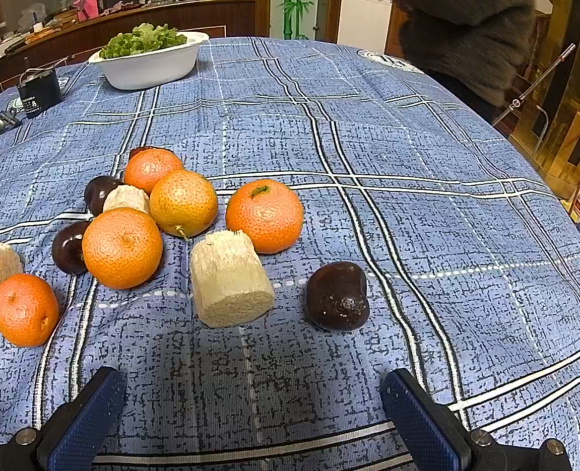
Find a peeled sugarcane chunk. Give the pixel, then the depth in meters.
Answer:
(231, 281), 0.106 meters

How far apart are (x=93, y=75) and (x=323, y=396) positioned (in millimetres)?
520

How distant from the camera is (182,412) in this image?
0.092 meters

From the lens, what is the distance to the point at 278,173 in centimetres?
19.6

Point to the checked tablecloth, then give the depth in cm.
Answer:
(360,145), 23.4 cm

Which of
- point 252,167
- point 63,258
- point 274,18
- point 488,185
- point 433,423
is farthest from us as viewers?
point 274,18

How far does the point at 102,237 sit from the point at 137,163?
0.184 feet

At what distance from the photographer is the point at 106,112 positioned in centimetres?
26.4

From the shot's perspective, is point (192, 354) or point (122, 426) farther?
point (192, 354)

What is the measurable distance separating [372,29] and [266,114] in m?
4.545

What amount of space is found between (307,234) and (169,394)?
0.332ft

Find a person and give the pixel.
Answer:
(468, 9)

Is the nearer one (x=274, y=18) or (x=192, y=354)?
(x=192, y=354)

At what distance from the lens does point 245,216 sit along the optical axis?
0.132m

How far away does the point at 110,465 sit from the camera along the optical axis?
7.2cm

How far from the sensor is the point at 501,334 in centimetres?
12.7

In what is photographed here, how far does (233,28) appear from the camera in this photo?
0.902 metres

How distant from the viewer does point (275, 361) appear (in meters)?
0.111

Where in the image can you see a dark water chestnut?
[337, 297]

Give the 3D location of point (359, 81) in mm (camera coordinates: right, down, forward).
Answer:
(93, -201, 360)

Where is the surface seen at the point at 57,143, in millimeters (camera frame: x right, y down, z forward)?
(-208, -95, 217)
